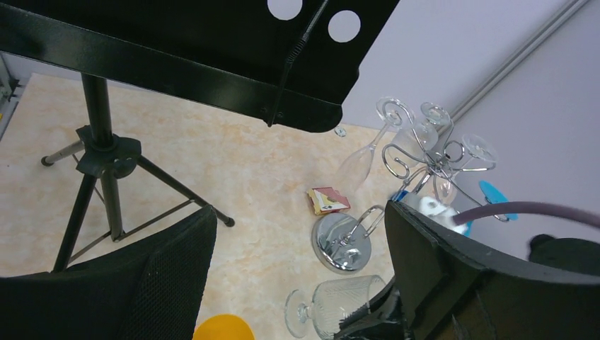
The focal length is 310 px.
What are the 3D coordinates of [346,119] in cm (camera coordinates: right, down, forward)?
(13.2, -16.2, 97.8)

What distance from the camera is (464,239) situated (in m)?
0.098

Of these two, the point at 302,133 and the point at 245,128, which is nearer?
the point at 245,128

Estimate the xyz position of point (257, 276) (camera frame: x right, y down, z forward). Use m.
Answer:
(-0.093, 0.207, 0.595)

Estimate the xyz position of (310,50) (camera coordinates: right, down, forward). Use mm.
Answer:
(4, -83, 212)

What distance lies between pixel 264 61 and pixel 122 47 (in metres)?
0.089

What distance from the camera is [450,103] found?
0.998 metres

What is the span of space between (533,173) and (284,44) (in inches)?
34.39

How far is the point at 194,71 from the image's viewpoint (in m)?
0.202

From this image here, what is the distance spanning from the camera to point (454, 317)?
0.081m

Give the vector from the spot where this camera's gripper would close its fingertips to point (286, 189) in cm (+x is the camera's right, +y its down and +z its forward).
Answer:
(-4.4, 2.8, 59.5)

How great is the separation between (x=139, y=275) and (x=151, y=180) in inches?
24.00

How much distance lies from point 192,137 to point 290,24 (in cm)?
58.4

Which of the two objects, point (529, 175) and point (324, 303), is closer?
point (324, 303)

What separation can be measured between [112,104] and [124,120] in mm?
55

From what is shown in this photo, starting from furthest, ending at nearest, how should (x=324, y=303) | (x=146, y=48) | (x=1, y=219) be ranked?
1. (x=1, y=219)
2. (x=324, y=303)
3. (x=146, y=48)

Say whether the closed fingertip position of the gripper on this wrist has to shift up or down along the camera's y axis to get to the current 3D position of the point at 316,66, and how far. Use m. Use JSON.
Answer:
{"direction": "up", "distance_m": 0.094}

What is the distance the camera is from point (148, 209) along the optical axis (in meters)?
0.586

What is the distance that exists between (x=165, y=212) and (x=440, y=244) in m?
0.597

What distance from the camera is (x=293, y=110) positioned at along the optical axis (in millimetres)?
227

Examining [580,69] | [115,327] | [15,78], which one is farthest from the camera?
[580,69]

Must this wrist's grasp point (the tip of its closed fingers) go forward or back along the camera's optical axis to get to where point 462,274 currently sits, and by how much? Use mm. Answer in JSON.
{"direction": "back", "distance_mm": 72}

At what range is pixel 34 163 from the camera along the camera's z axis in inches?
21.75

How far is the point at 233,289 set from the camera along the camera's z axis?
1.849ft

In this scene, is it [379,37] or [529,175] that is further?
[529,175]

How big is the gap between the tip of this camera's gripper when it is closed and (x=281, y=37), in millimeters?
121

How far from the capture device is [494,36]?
2.637 feet
